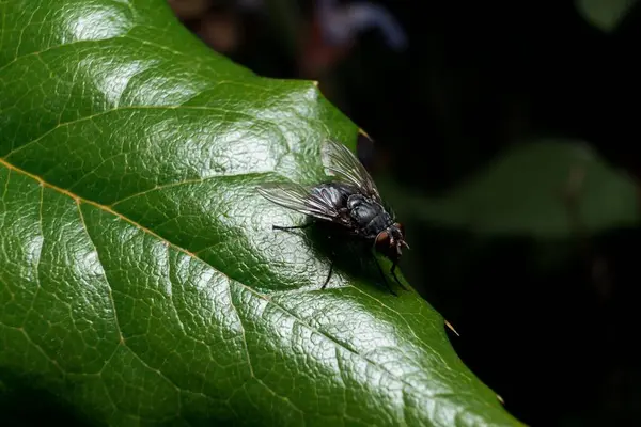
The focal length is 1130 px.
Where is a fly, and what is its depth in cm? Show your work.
Pixel: (344, 205)
Edge pixels: (269, 183), (408, 248)
Span in the image = √((408 - 269)² + (248 - 183)²) = 153 px
Real span ≈ 1.0 cm
Depth = focal length × real span / span in the image = 1130 × 1.0 / 153 = 7.4 cm
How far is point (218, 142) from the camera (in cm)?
6.8
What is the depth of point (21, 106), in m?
0.068
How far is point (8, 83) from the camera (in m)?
0.069
